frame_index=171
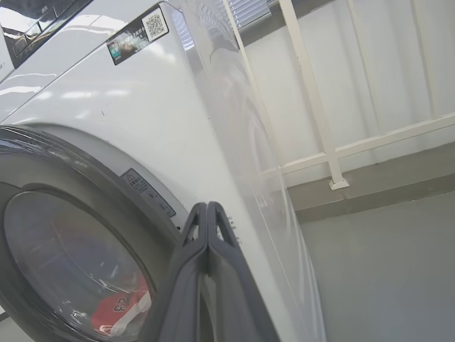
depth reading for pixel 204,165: 238 mm
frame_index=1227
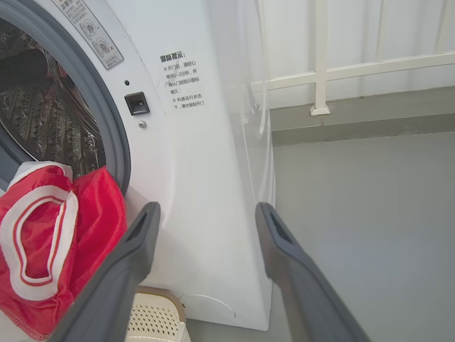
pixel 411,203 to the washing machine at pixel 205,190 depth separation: 395 mm
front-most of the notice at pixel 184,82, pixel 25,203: the notice at pixel 184,82
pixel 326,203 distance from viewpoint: 698 mm
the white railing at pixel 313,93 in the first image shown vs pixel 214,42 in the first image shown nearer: pixel 214,42 in the first image shown
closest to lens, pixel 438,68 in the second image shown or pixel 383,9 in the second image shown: pixel 383,9 in the second image shown
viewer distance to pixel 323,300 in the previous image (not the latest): 671 mm
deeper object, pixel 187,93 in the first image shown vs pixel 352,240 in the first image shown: pixel 352,240 in the first image shown
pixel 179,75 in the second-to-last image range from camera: 215 mm
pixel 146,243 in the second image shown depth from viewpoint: 77 mm
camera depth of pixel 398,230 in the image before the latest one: 819 mm
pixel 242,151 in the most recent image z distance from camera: 245 mm
